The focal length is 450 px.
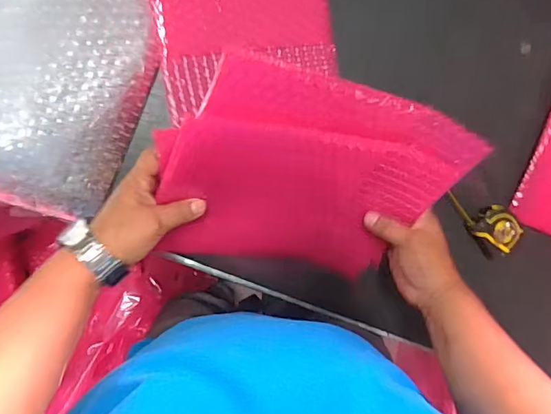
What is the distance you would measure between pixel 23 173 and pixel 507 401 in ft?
1.609

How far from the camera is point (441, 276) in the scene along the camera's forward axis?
0.419 metres

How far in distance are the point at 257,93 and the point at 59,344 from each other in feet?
0.794

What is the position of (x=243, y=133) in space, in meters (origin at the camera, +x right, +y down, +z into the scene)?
(-0.025, -0.060, 0.367)

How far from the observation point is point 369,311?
565mm

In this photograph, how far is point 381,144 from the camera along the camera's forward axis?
39.8 cm

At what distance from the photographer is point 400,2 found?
53.7 cm

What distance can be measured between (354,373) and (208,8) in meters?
0.396

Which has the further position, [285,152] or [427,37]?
[427,37]

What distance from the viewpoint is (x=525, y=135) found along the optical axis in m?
0.564

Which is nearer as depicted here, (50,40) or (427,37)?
(50,40)

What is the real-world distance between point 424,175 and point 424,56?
0.213m

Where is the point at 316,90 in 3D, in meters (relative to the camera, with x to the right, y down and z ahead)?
(0.033, -0.091, 0.348)

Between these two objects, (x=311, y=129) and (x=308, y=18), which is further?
(x=308, y=18)

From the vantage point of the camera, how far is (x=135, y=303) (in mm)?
804

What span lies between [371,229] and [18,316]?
1.037ft

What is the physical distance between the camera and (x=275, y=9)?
0.512m

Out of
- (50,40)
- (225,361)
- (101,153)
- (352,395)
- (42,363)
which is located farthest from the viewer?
(101,153)

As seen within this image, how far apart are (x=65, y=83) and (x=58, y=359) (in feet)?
0.907

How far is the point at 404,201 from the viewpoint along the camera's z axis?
454mm

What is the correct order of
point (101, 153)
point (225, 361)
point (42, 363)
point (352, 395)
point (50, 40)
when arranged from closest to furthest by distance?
1. point (352, 395)
2. point (225, 361)
3. point (42, 363)
4. point (50, 40)
5. point (101, 153)

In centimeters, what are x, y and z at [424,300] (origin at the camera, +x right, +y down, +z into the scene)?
(14.6, 9.1, 43.8)

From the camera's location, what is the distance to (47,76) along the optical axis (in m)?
0.464
